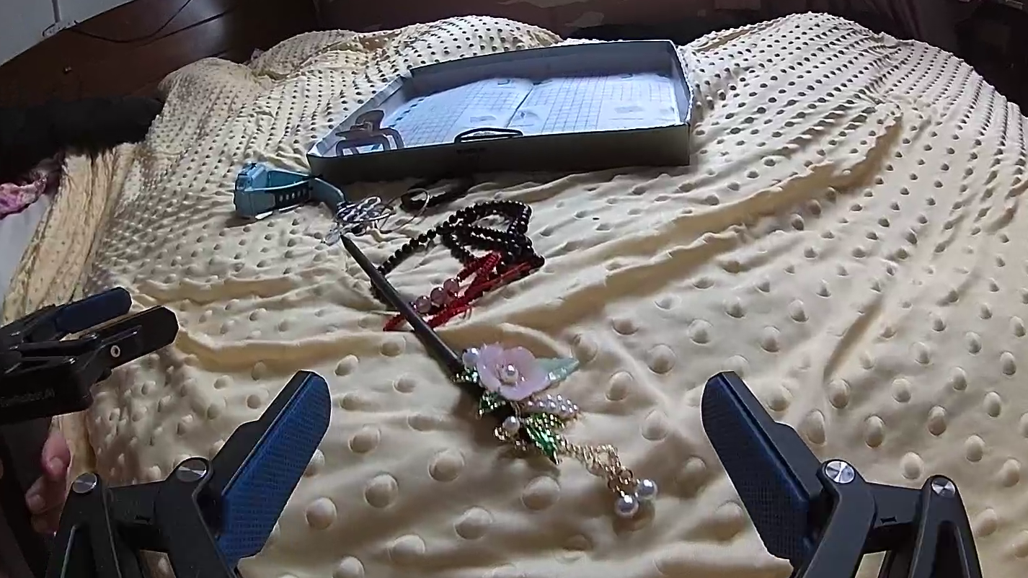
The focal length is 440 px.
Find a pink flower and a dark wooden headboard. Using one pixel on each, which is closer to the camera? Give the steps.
Pink flower: at (510, 373), depth ≈ 14.8 cm
Dark wooden headboard: at (242, 12), depth ≈ 118.3 cm
Depths: 14.8 < 118.3
Closer: pink flower
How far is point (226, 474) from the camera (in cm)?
6.2
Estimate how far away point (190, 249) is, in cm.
28.9
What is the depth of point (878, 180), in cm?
22.3
